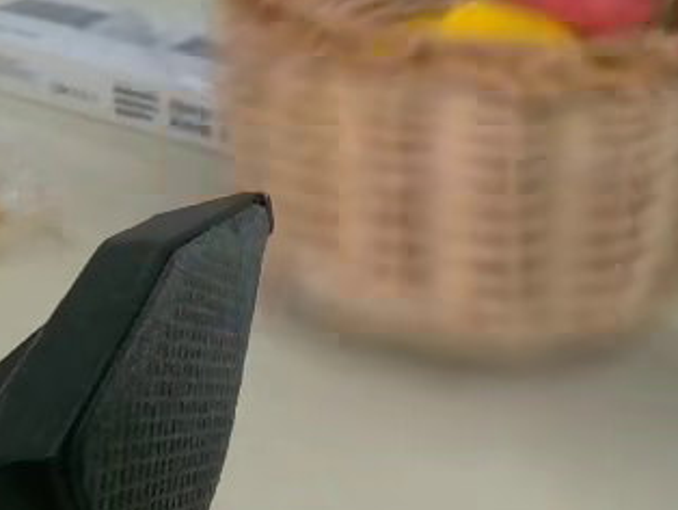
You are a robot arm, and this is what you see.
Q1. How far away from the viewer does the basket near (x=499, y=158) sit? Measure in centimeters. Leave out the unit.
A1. 23.6

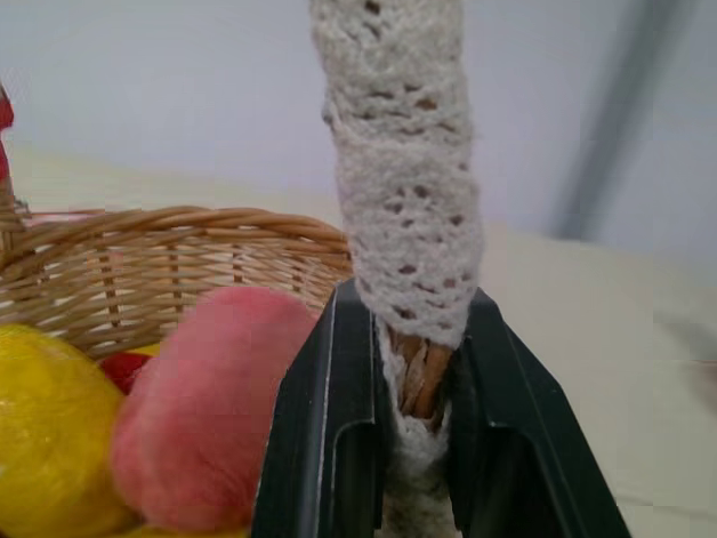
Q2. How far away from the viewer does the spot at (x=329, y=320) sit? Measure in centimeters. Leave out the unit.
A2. 6.9

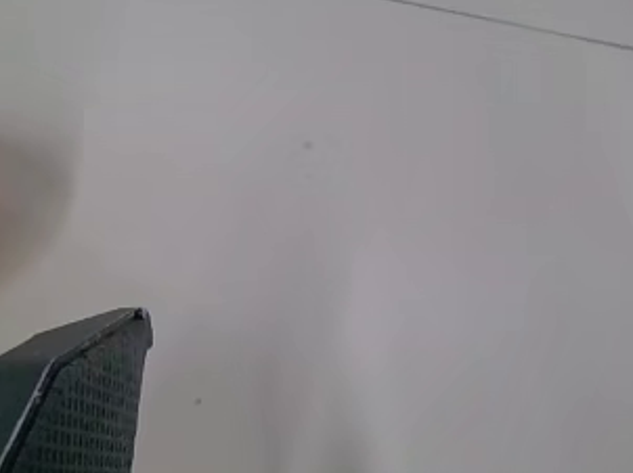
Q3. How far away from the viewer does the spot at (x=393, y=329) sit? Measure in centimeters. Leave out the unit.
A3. 19.1

